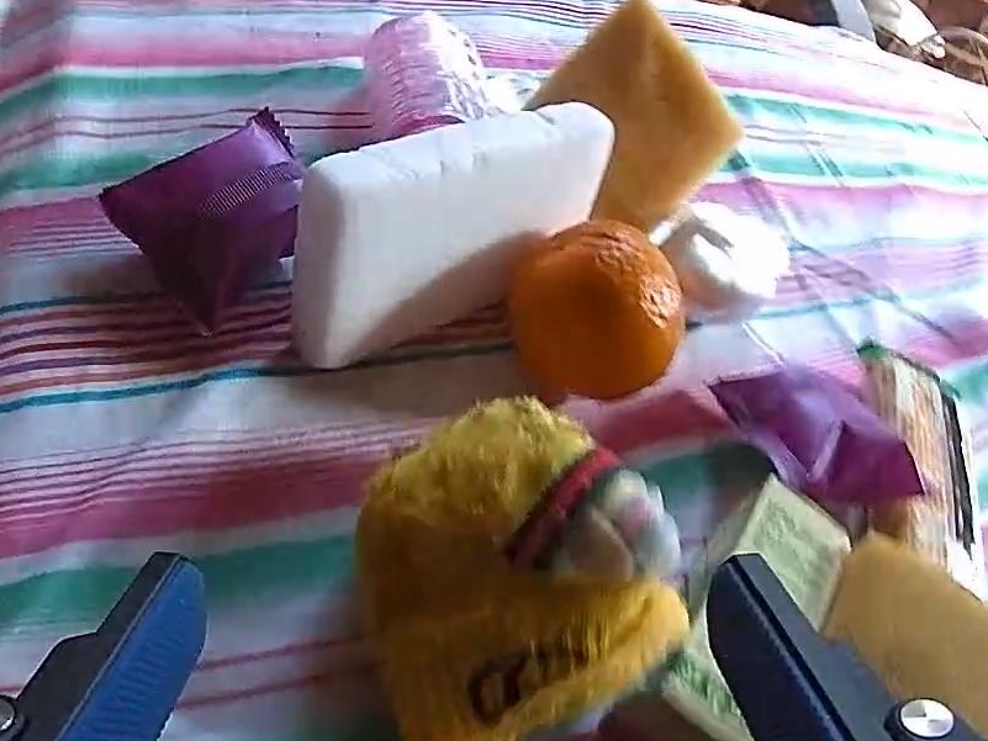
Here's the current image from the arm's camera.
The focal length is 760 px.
Return the name of the smaller real object: the plush toy or the orange at (596,310).
The orange
relative to the striped cloth at (4,379), is the white block at (447,222) down or up in the photo
Up
vertically in the picture, does the white block at (447,222) go down or up to reach the plush toy?
Down
vertically in the picture, does the orange at (596,310) go down or up to reach the plush toy?
Down
Pick the orange at (596,310) as your reference: is the white block at (447,222) to the left or to the right in the frame?
Left
Relative to the orange at (596,310), which way is the purple packet in the photo: right or left?
Left
